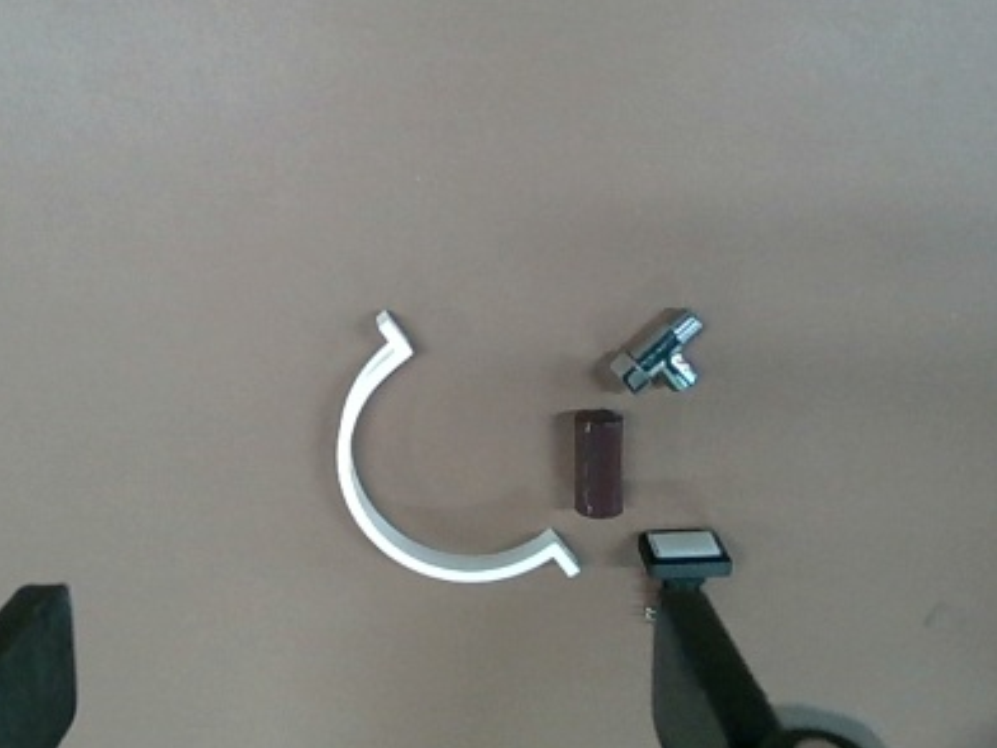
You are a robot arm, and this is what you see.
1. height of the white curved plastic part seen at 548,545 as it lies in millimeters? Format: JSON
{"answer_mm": 22}
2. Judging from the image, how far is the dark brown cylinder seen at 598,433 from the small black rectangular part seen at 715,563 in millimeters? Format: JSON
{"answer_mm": 110}
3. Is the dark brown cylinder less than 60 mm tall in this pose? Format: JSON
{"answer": true}
